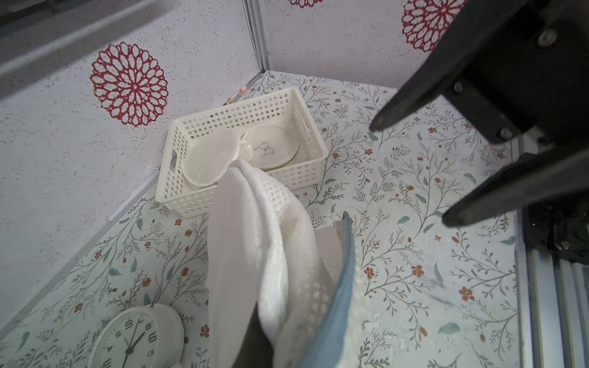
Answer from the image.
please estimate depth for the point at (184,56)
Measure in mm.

554 millimetres

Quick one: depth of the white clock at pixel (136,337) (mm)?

294 millimetres

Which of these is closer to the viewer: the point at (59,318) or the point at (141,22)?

the point at (59,318)

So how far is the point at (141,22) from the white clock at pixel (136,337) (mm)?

571 millimetres

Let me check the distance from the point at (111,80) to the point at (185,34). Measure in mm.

218 millimetres

